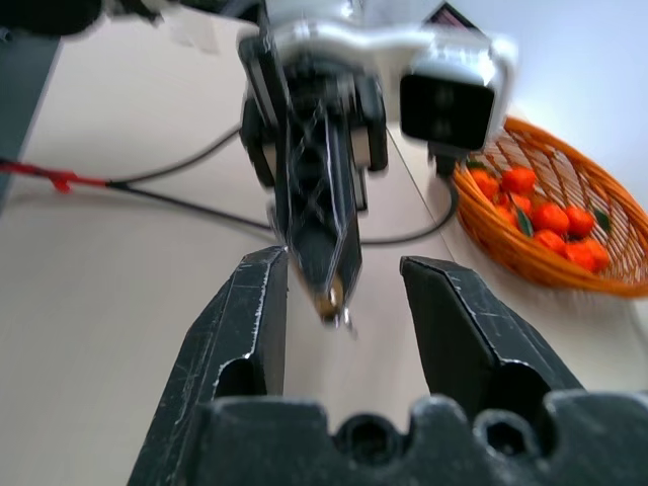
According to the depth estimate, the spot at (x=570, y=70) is 72.4 cm from the camera.
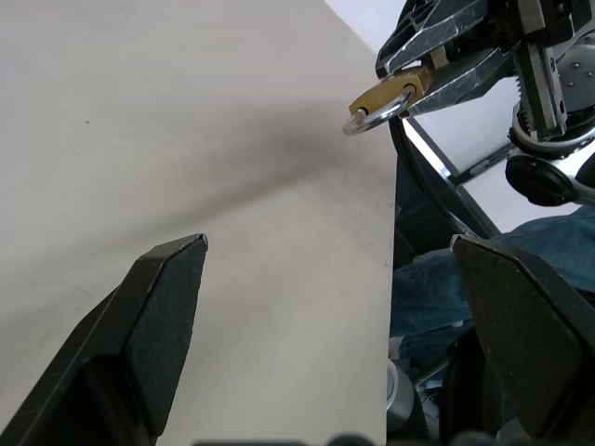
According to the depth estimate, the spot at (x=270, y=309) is 22.9 cm from the camera.
